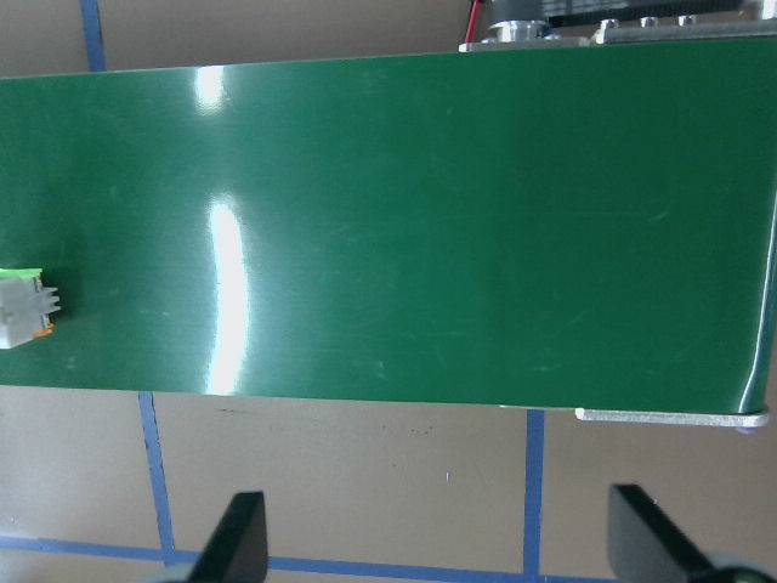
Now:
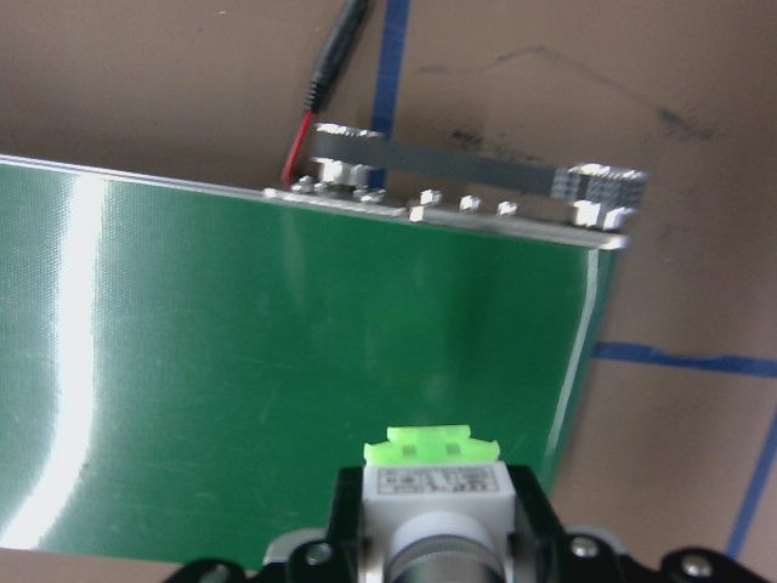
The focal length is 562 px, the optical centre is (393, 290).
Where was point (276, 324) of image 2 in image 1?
[482, 167]
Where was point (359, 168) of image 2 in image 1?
[533, 24]
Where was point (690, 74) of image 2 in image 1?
out of view
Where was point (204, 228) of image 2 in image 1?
[412, 90]
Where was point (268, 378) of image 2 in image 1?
[480, 219]
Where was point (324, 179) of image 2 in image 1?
[503, 40]
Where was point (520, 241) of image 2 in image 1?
[706, 43]
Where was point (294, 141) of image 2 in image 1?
[464, 34]
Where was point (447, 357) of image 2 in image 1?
[646, 174]
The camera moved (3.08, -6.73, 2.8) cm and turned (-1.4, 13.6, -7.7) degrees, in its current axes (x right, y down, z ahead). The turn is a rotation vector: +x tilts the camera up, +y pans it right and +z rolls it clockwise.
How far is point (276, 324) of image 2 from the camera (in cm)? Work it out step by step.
In image 1: (482, 167)
Lens distortion: small
Without the rotation = (482, 167) rotated by (1.4, -13.6, 7.7) degrees = (365, 158)
Disparity in y = 158 - 324 = -166 px
Pixels from centre = 158 - 290 = -132 px
Depth = (focal length * move down - pixels from centre * move ahead) / disparity = (562 * (-6.73) - (-132) * 2.8) / (-166) = (-3782.26 - (-369.6)) / (-166) = -3412.66 / (-166) = 20.6 cm
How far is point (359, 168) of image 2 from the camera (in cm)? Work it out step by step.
In image 1: (533, 24)
Lens distortion: small
Without the rotation = (533, 24) rotated by (1.4, -13.6, 7.7) degrees = (432, 29)
Disparity in y = 29 - 168 = -139 px
Pixels from centre = 29 - 290 = -261 px
Depth = (focal length * move down - pixels from centre * move ahead) / disparity = (562 * (-6.73) - (-261) * 2.8) / (-139) = (-3782.26 - (-730.8)) / (-139) = -3051.46 / (-139) = 22.0 cm
